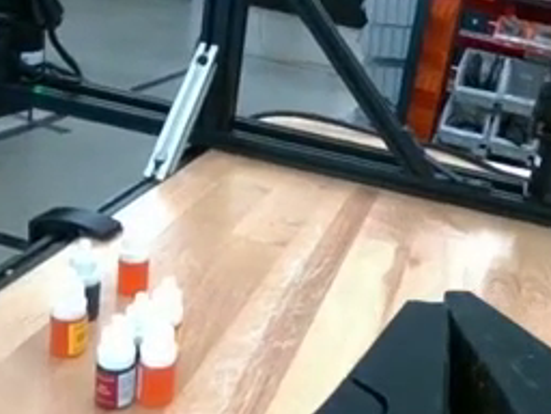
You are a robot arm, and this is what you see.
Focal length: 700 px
Looking at the spot at (x=188, y=376) and the spot at (x=140, y=121), the one further back is the spot at (x=140, y=121).
A string stretched from the spot at (x=188, y=376) to the spot at (x=110, y=70) would measure 123.0 inches.
The distance from the spot at (x=278, y=410) to the spot at (x=521, y=249) is 12.9 inches.
The spot at (x=278, y=410) sits 14.8 inches from the camera.
The spot at (x=528, y=294) has a depth from the camera of 20.7 inches.
The distance from the spot at (x=140, y=121) to the spot at (x=528, y=294) is 17.6 inches.
